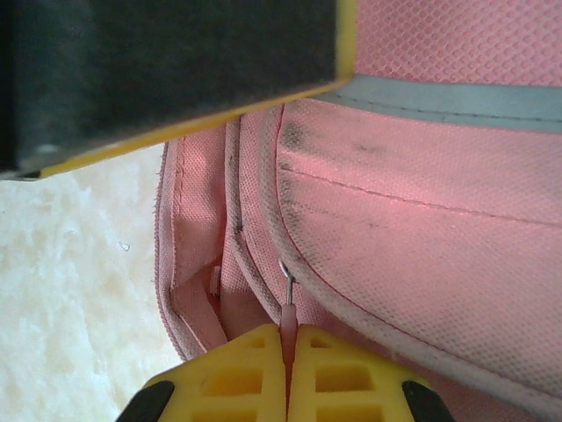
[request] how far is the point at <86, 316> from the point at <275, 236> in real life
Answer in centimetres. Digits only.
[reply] 15.3
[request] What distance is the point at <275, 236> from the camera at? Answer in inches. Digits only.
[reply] 3.6
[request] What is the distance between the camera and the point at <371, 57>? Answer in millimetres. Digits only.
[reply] 89
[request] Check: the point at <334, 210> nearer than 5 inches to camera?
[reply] yes
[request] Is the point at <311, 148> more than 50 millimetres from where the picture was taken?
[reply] yes
